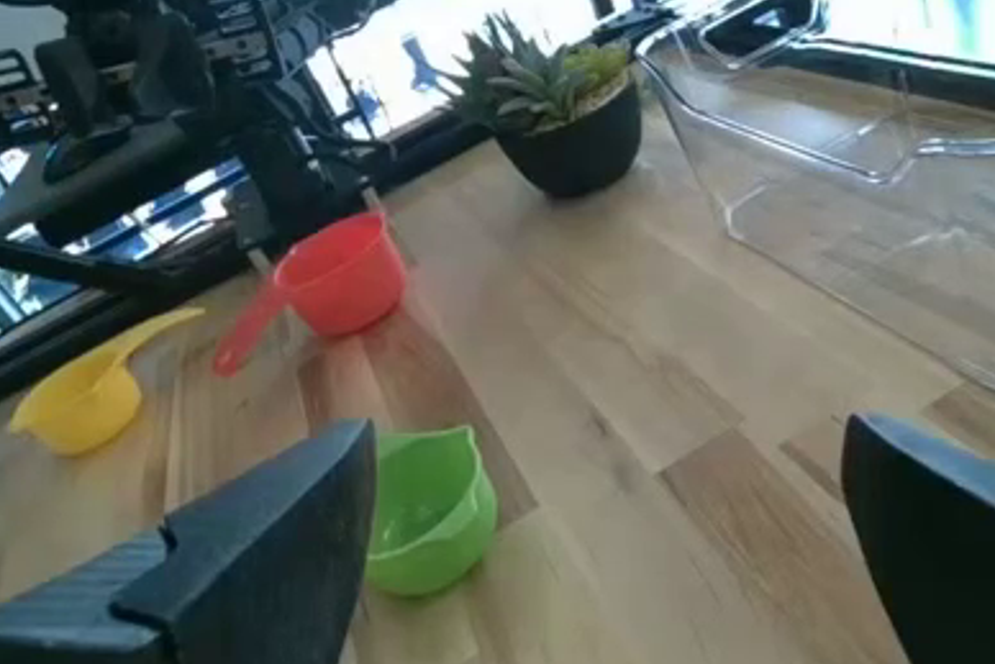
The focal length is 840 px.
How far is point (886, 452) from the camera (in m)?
0.095
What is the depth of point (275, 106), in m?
0.663
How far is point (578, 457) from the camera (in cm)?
35.6
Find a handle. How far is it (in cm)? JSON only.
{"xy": [234, 360], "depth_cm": 56.3}
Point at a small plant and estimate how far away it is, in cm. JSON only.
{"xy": [526, 88], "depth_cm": 52.6}
